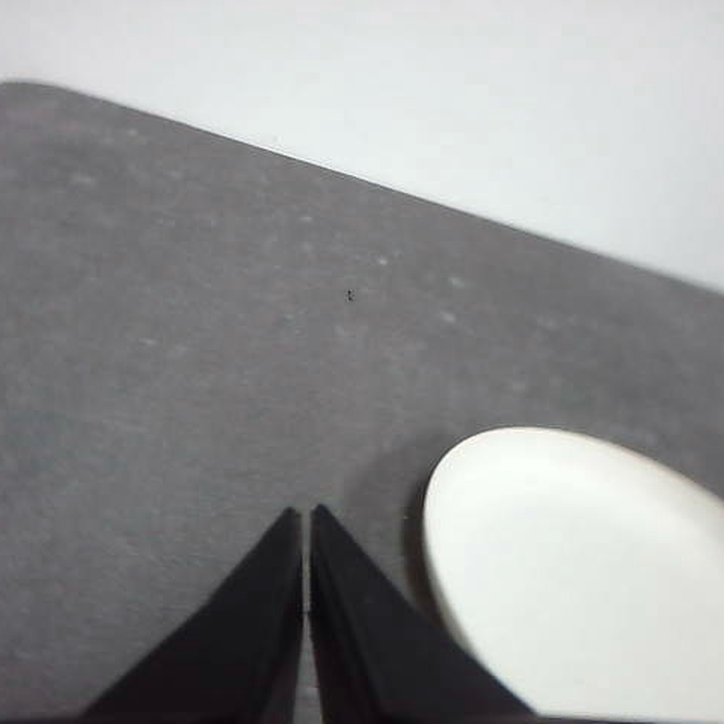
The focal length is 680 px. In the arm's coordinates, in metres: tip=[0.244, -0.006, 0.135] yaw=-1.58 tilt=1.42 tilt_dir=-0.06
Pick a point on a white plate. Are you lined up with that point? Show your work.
White plate: at (595, 576)
Where the gripper would land if lowered straight down: below the image
Error right in the image ≈ 0.171 m
Error up in the image ≈ 0.136 m
Image right, in the arm's axes = (cos(yaw), sin(yaw)) = (cos(-1.58), sin(-1.58)) = (-0.009, -1.000)
Image up, in the arm's axes = (-sin(yaw), cos(yaw)) = (1.000, -0.009)
Move = error right × image right + error up × image up = 0.171 × (-0.009, -1.000) + 0.136 × (1.000, -0.009) = (0.134, -0.172) m
Goal = tip + move = (0.244, -0.006) + (0.134, -0.172) = (0.378, -0.178) m
Distance to move = √(0.134² + (-0.172)²) = 0.218 m
Lined up (within 0.02 m)? 0.218 ≥ 0.02, so no
